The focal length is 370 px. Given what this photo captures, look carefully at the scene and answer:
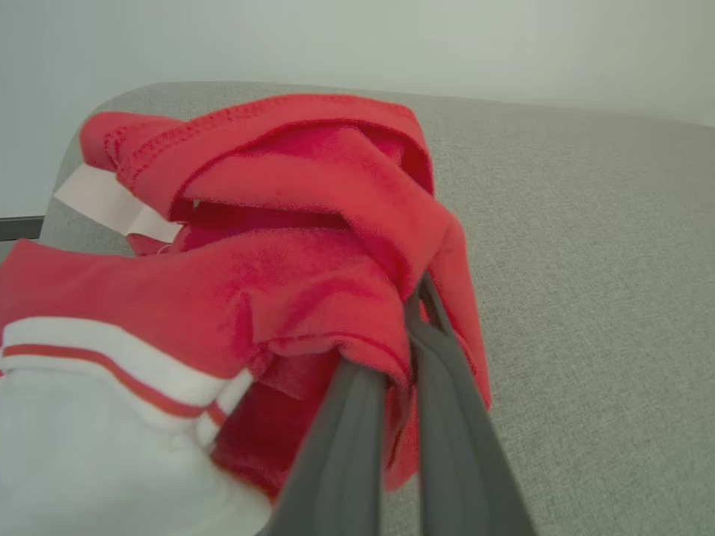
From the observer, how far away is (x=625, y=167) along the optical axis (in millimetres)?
348

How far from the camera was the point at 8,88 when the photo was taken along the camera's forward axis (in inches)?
15.67

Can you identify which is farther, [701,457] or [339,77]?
[339,77]

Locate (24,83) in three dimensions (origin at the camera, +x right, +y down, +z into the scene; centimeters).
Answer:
(-35.8, -19.9, 39.7)

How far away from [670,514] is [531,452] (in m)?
0.083

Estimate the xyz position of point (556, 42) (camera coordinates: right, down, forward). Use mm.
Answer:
(254, -288, 441)

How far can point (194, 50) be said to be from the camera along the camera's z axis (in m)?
0.405

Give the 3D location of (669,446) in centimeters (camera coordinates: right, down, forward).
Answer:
(18.0, 10.3, 19.3)

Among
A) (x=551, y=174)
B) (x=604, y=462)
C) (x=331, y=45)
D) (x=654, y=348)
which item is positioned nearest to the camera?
(x=604, y=462)

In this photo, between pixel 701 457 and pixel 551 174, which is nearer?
pixel 701 457

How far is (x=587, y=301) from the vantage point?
0.788 ft

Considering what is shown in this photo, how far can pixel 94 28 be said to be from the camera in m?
0.367

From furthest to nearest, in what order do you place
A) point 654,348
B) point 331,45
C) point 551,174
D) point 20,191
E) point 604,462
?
point 20,191
point 331,45
point 551,174
point 654,348
point 604,462

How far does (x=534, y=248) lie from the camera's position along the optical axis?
260mm

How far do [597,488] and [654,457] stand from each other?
0.151 ft

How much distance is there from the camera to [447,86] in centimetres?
47.7

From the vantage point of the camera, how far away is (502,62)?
1.500ft

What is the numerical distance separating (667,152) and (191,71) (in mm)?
553

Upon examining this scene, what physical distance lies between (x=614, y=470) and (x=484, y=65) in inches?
18.23

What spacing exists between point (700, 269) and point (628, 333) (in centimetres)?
12.7

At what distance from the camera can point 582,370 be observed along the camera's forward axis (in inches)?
8.28

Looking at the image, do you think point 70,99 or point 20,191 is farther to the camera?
point 20,191

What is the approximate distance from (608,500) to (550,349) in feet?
0.265
